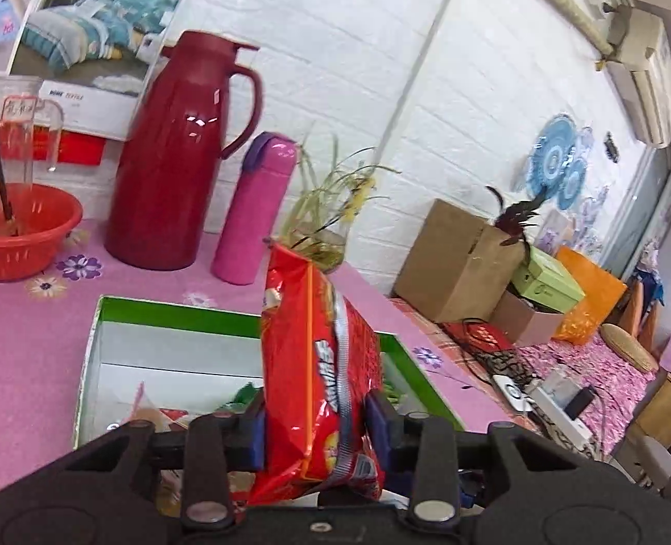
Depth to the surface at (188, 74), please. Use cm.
That's 39 centimeters.
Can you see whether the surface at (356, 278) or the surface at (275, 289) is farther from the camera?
I'd go with the surface at (356, 278).
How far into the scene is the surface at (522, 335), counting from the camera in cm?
Roughly 93 centimeters from the viewpoint.
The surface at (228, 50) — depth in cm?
The camera is 39 centimeters from the surface at (228, 50).
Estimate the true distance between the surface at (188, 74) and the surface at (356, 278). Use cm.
I get 44 centimeters.
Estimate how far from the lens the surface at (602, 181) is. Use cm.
The surface at (602, 181) sits about 136 centimeters away.
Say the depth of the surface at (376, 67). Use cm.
61 centimeters.
